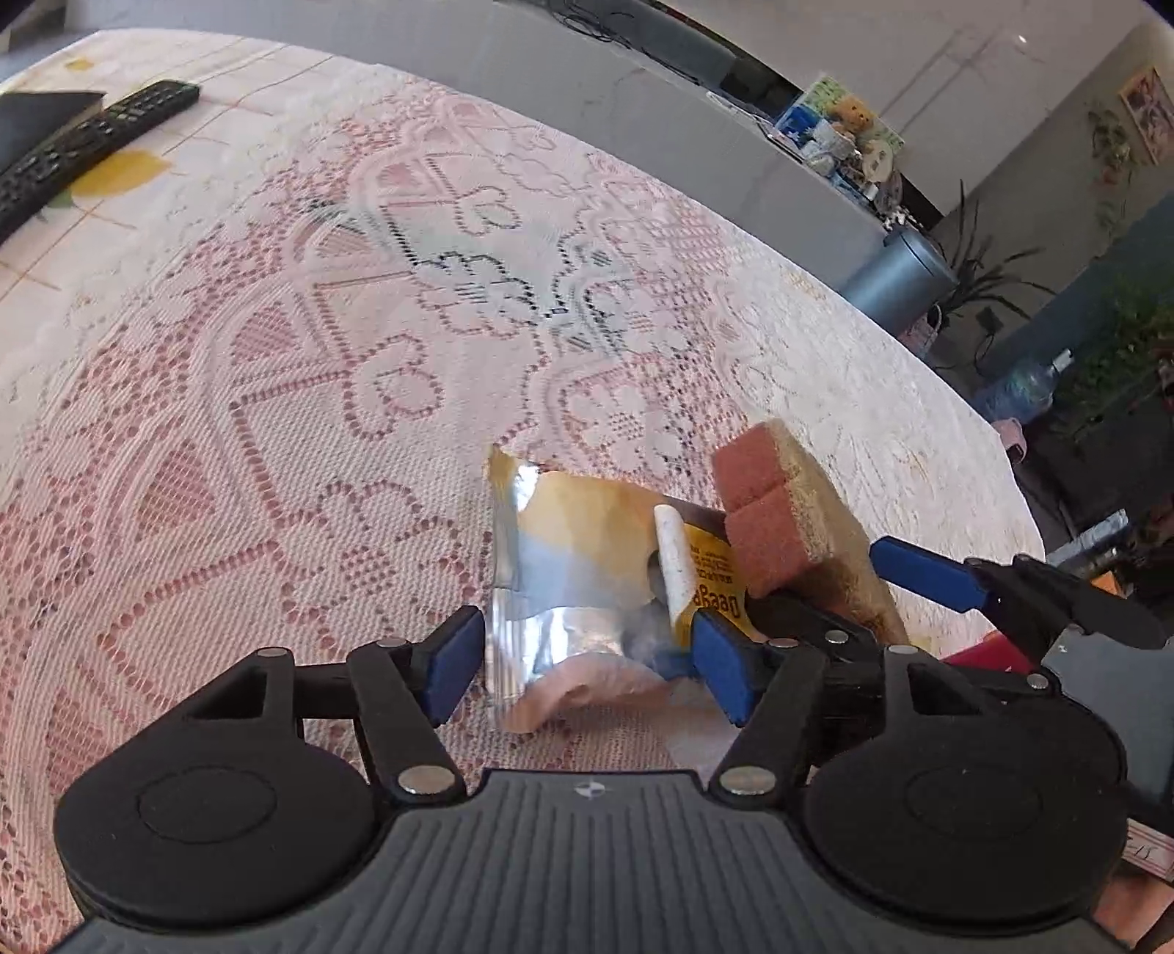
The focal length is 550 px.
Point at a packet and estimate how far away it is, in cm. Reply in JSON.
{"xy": [588, 621], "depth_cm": 13.8}
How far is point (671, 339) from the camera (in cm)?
28.1
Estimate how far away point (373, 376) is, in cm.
18.5
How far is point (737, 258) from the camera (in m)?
0.392
